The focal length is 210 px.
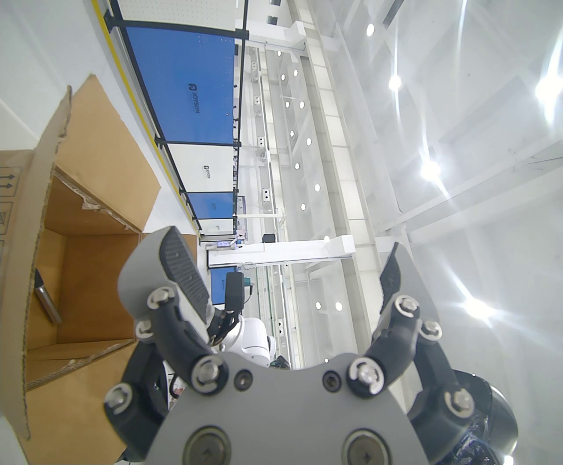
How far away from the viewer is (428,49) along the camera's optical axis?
381.6 centimetres

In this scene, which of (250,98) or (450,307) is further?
(250,98)

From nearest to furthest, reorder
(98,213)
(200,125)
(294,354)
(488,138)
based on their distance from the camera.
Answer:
(98,213) < (200,125) < (488,138) < (294,354)

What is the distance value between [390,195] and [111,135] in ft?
17.557

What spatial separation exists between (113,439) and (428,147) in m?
5.250

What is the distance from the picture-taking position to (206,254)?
6.315 m

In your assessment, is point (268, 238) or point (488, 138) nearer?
point (488, 138)

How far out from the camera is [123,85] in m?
1.835

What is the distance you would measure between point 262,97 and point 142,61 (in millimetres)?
7002

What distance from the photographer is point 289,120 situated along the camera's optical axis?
8278 millimetres

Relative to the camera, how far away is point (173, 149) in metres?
2.809

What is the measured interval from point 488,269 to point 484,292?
1.303 ft

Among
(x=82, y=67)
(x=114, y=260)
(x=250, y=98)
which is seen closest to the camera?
(x=114, y=260)

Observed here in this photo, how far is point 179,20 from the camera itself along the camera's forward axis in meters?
1.592

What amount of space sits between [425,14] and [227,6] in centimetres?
464.7

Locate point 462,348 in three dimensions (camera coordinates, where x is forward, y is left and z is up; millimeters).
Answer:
(3654, -3209, -2148)

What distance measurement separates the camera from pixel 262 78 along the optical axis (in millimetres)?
8181

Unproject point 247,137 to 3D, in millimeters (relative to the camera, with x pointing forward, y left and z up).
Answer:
(7635, 1462, 3479)

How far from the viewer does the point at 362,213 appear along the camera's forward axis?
5545 mm

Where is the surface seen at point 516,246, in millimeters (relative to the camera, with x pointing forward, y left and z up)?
(2916, -3445, -223)

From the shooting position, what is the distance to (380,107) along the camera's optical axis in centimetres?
497.7

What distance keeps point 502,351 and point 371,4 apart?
784.4cm

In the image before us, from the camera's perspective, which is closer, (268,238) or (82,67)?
(82,67)
